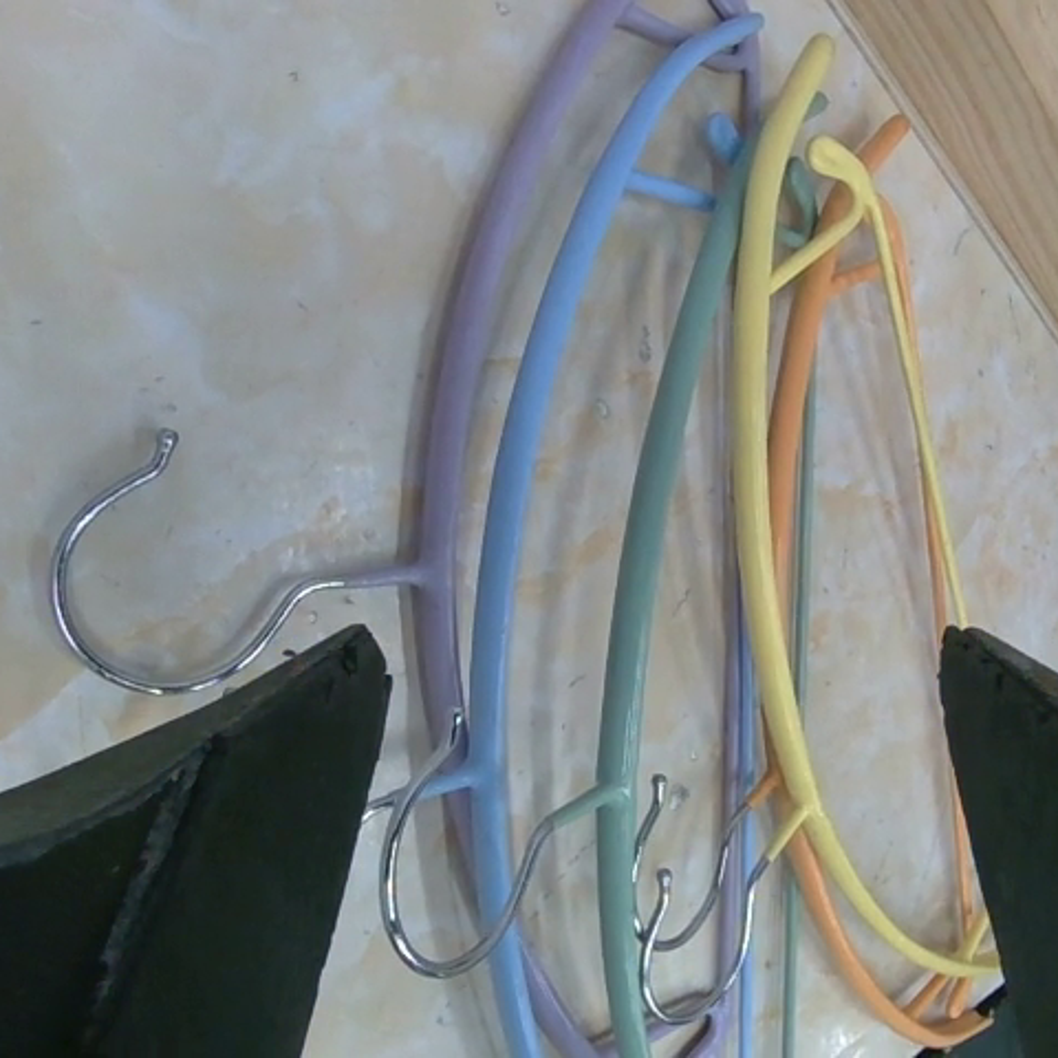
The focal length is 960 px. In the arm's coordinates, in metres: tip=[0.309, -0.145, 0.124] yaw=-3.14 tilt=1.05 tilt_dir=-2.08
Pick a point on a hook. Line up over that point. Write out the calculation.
Hook: at (389, 578)
Where the gripper would land: (373, 603)
Error right in the image ≈ 0.004 m
Error up in the image ≈ 0.006 m
Image right, in the arm's axes = (cos(yaw), sin(yaw)) = (cos(-3.14), sin(-3.14)) = (-1.000, -0.002)
Image up, in the arm's axes = (-sin(yaw), cos(yaw)) = (0.002, -1.000)
Move = error right · image right + error up · image up = 0.004 · (-1.000, -0.002) + 0.006 · (0.002, -1.000) = (-0.004, -0.006) m
Goal = tip + move = (0.309, -0.145) + (-0.004, -0.006) = (0.305, -0.151) m
Distance to move = √((-0.004)² + (-0.006)²) = 0.007 m
Lined up to begin with (within 0.02 m)? 0.007 < 0.02, so yes
